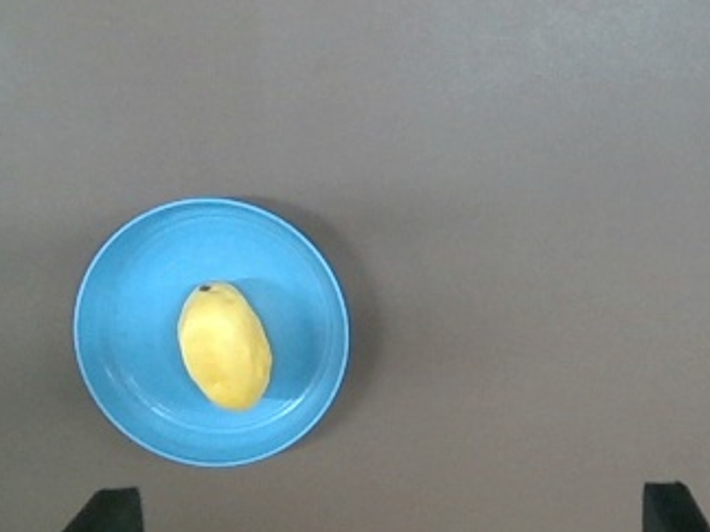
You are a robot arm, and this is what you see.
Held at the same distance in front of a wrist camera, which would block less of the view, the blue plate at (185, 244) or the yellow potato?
The yellow potato.

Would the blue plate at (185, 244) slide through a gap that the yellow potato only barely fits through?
No.

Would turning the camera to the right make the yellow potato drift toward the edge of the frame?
Yes.

